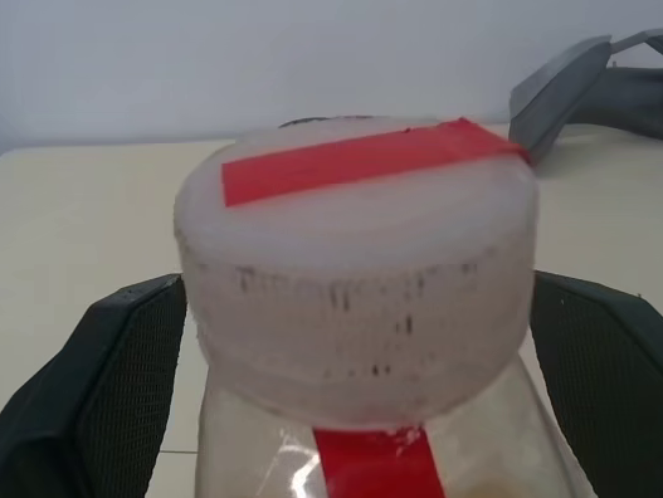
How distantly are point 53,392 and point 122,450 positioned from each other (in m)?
0.013

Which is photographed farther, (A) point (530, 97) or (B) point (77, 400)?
(A) point (530, 97)

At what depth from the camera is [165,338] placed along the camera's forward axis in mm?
85

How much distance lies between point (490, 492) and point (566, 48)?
1.493ft

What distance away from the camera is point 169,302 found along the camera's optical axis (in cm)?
8.7

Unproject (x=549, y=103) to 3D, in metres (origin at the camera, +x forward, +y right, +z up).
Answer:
(0.375, 0.164, 0.109)

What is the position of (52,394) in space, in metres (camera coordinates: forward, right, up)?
(0.059, -0.034, -0.018)

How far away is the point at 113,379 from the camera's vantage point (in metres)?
0.064

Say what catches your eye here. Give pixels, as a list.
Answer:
- white cap (359, 257)

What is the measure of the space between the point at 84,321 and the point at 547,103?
1.260 feet

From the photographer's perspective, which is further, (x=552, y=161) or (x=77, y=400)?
(x=552, y=161)

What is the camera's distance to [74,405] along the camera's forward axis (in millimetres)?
57

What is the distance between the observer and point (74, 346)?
0.066 meters

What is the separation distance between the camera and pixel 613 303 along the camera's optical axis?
0.247 ft

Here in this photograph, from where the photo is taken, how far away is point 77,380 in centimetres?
6.0

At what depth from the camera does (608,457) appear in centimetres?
7.3
